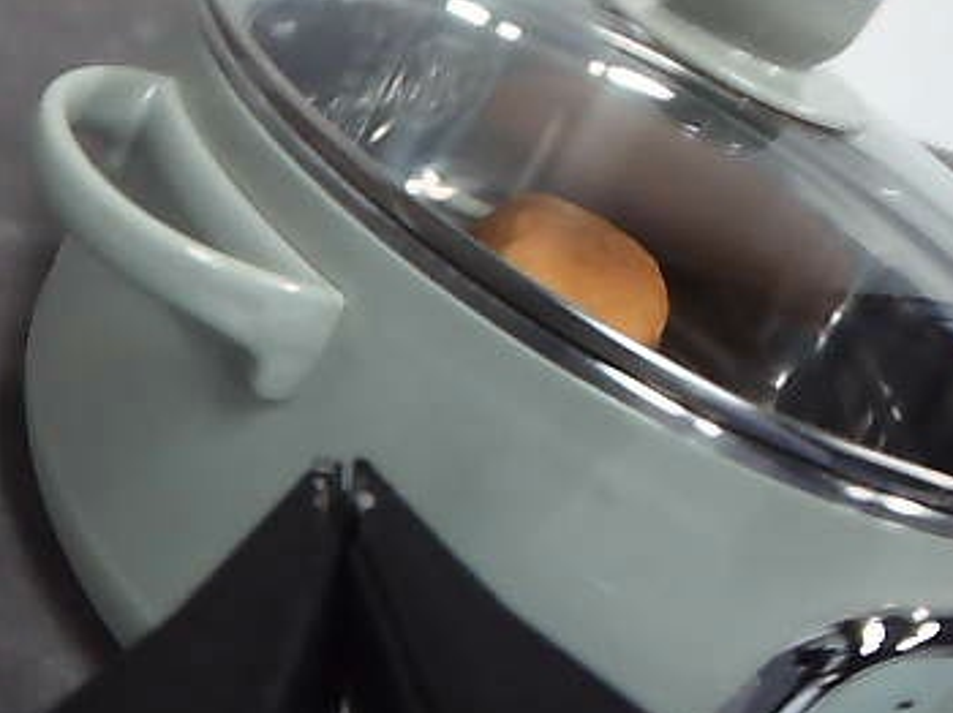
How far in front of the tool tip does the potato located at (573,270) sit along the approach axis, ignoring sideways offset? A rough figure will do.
Something like 174 mm.
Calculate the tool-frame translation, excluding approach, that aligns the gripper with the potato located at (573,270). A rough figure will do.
The gripper should go 58 mm to the right and 41 mm down.
